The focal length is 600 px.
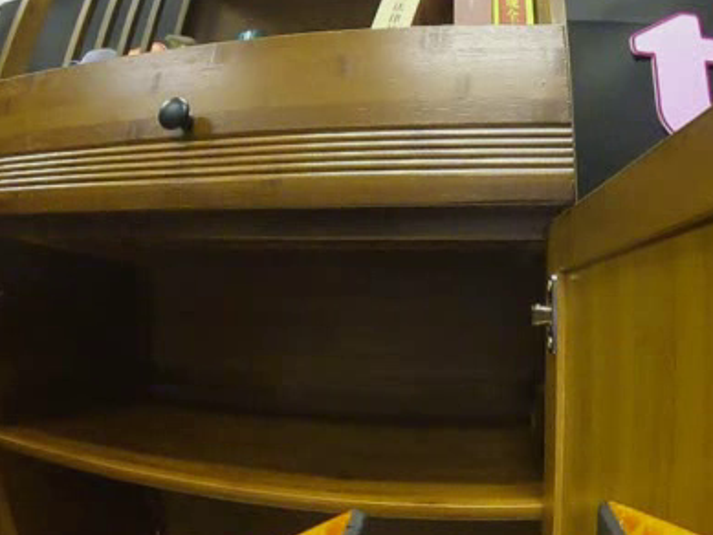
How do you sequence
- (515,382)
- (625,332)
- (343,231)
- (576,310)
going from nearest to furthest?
(625,332), (576,310), (343,231), (515,382)

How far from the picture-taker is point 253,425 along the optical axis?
701mm

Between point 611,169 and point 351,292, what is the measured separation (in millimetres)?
469

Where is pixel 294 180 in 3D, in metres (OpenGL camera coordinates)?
(-0.044, 0.067, -0.400)

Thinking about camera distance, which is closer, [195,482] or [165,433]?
[195,482]

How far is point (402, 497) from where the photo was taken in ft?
1.414

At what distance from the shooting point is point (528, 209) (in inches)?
14.98

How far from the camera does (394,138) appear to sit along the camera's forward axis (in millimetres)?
389

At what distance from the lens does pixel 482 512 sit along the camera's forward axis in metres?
0.400

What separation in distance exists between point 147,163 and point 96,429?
0.367 m

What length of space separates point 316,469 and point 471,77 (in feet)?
1.328

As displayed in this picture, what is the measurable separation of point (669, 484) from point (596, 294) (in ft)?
0.423

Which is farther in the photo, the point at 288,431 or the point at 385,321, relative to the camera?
the point at 385,321

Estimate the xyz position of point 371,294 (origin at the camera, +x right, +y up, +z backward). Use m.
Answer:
(0.020, -0.042, -0.809)

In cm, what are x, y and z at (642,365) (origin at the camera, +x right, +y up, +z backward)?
(11.5, -4.7, -21.5)

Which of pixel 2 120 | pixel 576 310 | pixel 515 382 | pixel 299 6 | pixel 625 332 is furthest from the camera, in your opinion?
pixel 299 6

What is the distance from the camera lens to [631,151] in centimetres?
85.6

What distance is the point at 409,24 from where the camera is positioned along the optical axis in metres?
0.580

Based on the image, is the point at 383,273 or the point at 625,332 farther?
the point at 383,273

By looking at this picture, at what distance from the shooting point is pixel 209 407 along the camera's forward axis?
805mm

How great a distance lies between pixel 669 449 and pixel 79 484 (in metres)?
0.751

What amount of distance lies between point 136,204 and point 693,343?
39.1 centimetres

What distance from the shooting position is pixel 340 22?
2.816 ft
